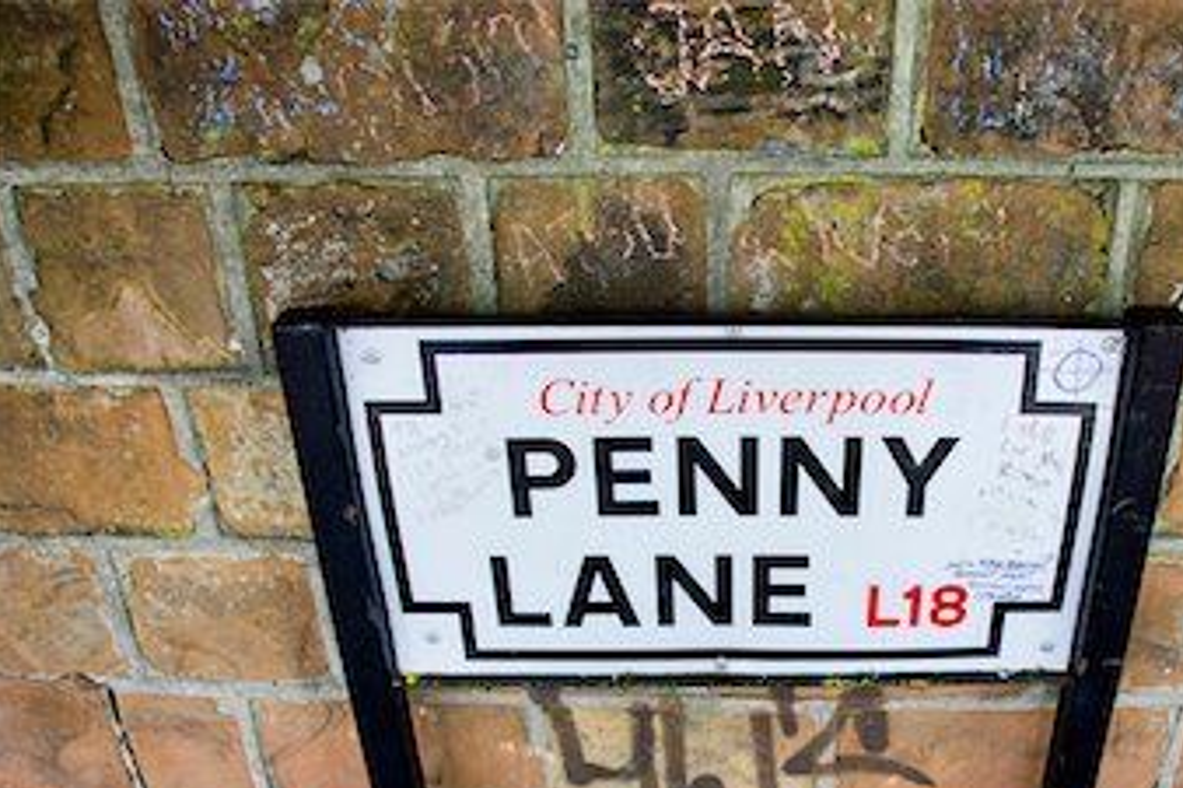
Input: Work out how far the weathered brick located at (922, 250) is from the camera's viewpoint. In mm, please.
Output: 1808 millimetres
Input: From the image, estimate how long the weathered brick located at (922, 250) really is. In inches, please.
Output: 15.7 inches
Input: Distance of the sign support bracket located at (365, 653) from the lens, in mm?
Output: 1894 millimetres
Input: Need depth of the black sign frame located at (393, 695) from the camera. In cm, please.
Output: 193.2 centimetres
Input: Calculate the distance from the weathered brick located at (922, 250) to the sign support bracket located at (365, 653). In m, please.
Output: 0.758 metres
